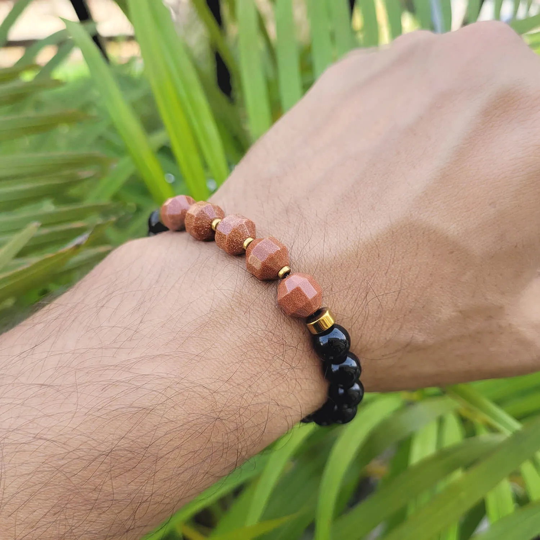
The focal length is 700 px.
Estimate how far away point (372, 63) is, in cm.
20.0
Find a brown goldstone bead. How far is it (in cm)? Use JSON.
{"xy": [266, 257], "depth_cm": 15.8}
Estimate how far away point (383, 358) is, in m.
0.171
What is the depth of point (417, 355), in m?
0.171
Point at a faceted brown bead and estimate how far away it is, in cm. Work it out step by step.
Position in the image: (299, 295)
Opposite edges: (278, 286), (320, 304)
Span in pixels = √((320 - 278)² + (304 - 286)²) = 46 px
Real span ≈ 1.0 cm
Depth = focal length × real span / span in pixels = 700 × 1.0 / 46 = 15.2 cm
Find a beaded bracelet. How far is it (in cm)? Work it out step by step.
Position in the image: (289, 293)
Opposite edges: (185, 195), (363, 394)
Span in pixels = √((363 - 185)² + (394 - 195)²) = 267 px
Real span ≈ 6.1 cm
Depth = focal length × real span / span in pixels = 700 × 6.1 / 267 = 16.0 cm
